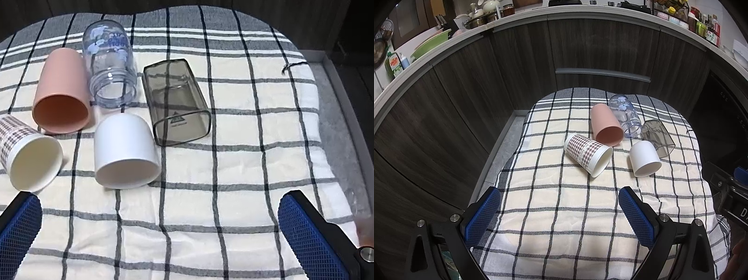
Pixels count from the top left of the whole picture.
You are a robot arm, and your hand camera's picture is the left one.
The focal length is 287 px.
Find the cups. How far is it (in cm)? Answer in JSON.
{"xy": [126, 151], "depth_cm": 27.6}
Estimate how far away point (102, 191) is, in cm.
32.0
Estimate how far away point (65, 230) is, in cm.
29.1
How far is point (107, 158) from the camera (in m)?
0.276
